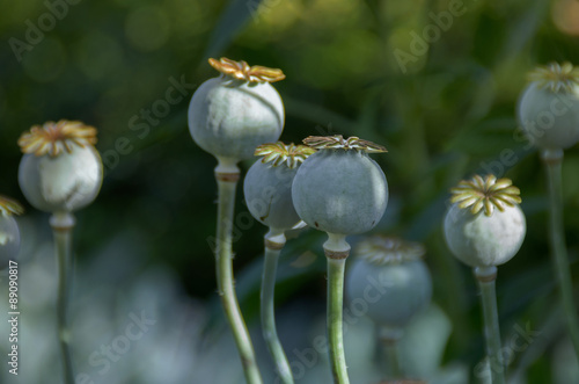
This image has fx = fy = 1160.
<question>How wide is the green seed pod near <236, 110> where the fingers would close on it?</question>
<answer>1.6 in.</answer>
<question>How big is the star-shaped stigma near <343, 144> along its longest side?</question>
<answer>1.4 in.</answer>
<question>What does the seed pod crown near <57, 138> measure lengthwise?</question>
<answer>1.4 in.</answer>
